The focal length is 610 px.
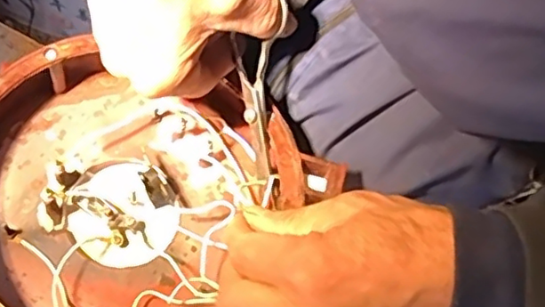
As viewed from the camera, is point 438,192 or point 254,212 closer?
point 254,212

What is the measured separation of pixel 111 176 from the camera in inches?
15.53

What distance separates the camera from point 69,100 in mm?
403

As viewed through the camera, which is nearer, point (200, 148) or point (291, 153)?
point (291, 153)

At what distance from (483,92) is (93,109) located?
0.246 metres

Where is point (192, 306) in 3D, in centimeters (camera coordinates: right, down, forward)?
(-4.8, 9.2, 35.8)

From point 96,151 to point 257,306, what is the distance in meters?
0.171

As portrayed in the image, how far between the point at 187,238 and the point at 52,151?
0.352ft

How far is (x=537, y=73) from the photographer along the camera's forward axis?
247 millimetres

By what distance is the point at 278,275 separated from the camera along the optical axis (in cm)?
27.7

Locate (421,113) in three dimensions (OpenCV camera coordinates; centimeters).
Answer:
(8.2, -2.1, 37.1)

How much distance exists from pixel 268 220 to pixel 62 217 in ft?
0.457

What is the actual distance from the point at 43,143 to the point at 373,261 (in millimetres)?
230

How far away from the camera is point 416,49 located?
281 mm

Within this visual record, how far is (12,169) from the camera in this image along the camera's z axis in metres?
0.374

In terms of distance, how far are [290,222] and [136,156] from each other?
0.436 feet

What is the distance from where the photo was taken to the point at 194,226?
383 mm

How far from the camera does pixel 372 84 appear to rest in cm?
37.3

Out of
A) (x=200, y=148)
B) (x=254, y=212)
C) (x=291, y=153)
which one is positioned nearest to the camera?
(x=254, y=212)

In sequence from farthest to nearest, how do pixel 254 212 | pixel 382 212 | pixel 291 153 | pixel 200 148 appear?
pixel 200 148, pixel 291 153, pixel 254 212, pixel 382 212

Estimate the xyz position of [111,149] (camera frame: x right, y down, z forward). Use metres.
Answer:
(-0.108, -0.003, 0.398)

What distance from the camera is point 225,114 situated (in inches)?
16.30
